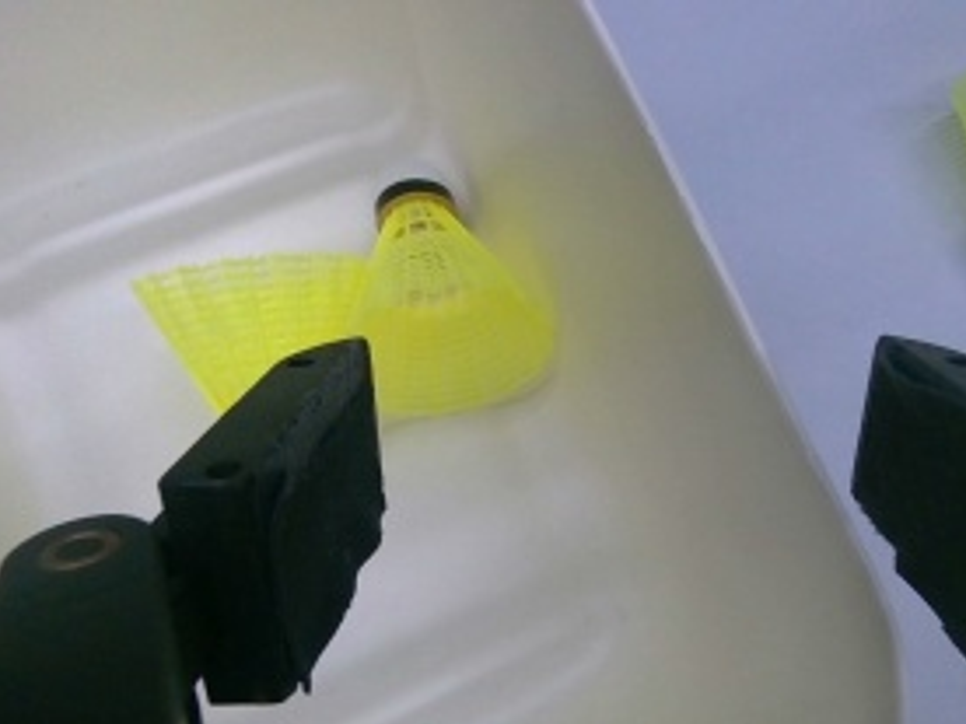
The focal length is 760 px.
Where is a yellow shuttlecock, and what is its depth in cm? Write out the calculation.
Location: (250, 309)
Edge pixels: (175, 349), (327, 256)
Apparent size = sqrt((327 - 175)**2 + (349 - 256)**2) = 178 px
Physical size ~ 4.9 cm
Depth = focal length * physical size / apparent size = 760 * 4.9 / 178 = 20.9 cm
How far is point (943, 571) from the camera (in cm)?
9.1
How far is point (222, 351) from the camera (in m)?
0.207
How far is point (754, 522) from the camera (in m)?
0.254
